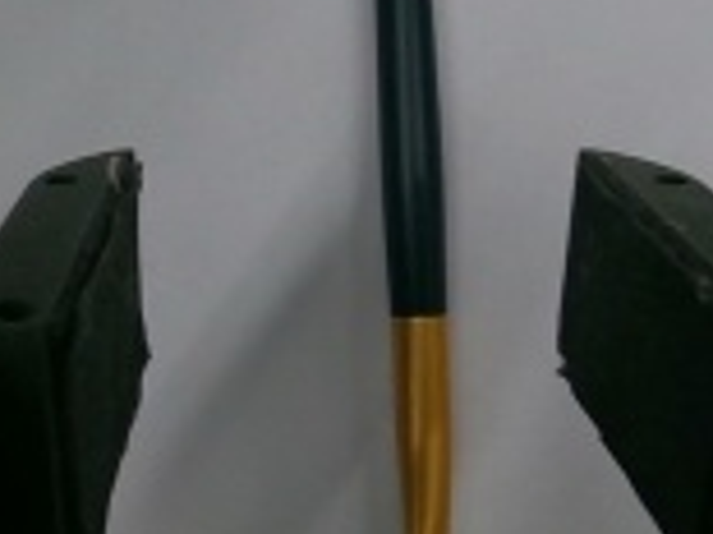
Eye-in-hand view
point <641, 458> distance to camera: 0.093 metres
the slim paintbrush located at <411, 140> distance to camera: 0.133 metres
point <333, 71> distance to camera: 0.136 metres
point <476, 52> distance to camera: 0.136 metres
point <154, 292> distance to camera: 0.137 metres
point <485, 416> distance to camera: 0.139 metres
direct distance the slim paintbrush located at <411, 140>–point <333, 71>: 0.015 metres
